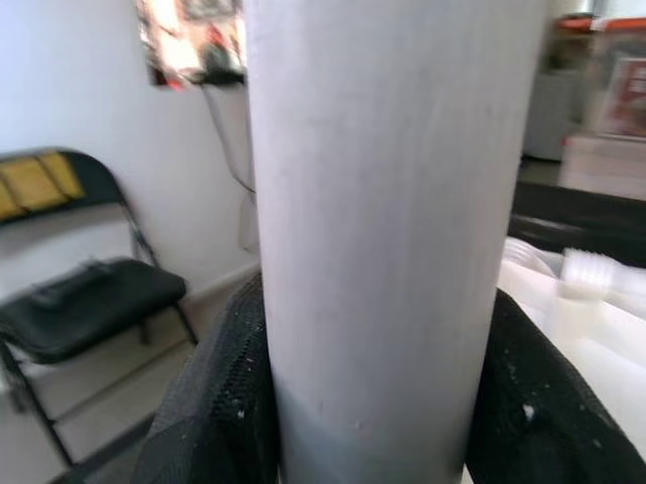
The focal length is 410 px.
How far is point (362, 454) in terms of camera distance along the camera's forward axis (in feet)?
0.201

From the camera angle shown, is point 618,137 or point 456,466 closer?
point 456,466

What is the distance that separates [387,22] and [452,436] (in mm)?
60

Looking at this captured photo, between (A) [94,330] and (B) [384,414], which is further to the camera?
(A) [94,330]

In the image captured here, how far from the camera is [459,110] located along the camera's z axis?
0.166 feet

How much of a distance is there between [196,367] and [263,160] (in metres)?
0.033

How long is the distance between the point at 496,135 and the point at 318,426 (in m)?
0.049

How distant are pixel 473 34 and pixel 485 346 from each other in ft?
0.145

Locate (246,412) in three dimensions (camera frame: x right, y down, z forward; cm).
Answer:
(-1.1, 2.4, 5.7)

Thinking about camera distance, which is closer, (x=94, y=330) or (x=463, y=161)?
(x=463, y=161)

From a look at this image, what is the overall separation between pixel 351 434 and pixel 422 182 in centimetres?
3.8

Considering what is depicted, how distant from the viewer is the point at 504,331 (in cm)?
6.6

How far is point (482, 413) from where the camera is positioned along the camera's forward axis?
6.5 centimetres

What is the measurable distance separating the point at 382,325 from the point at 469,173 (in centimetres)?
2.3

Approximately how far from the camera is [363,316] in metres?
0.054

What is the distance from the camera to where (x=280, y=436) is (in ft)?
0.223

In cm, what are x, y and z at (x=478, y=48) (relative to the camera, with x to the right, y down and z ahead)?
(1.9, -2.3, 4.9)

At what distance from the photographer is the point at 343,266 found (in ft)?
0.175

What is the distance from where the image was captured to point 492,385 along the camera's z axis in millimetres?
63

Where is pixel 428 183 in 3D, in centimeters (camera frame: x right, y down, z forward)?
(1.3, -0.7, 5.1)

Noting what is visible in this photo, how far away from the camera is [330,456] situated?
0.205 ft
